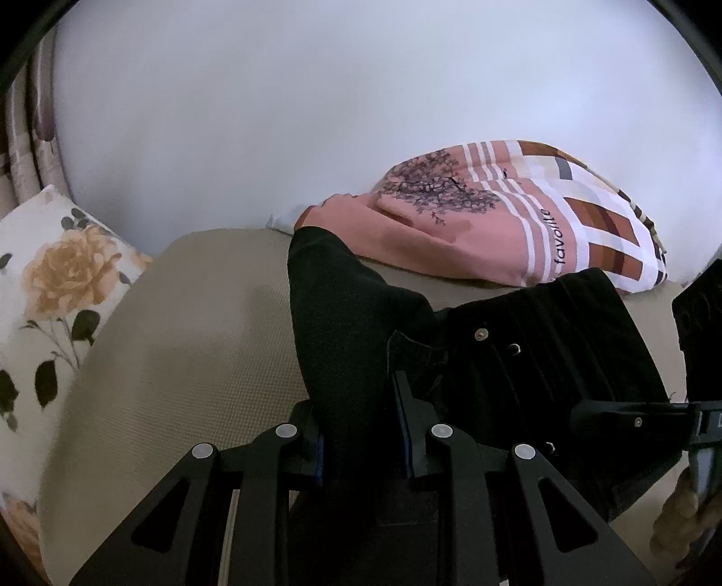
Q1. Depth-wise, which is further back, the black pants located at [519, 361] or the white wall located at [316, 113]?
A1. The white wall

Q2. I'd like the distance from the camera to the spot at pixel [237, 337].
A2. 9.7 inches

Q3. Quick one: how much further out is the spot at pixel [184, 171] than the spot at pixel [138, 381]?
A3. 8.3 inches

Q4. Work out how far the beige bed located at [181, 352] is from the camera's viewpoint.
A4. 9.0 inches

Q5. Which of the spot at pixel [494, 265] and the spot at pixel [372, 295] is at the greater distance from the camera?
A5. The spot at pixel [494, 265]

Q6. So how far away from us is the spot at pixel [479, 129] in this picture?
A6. 14.0 inches

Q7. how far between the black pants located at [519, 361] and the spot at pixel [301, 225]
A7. 12.4 inches

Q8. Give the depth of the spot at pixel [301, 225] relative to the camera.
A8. 14.4 inches

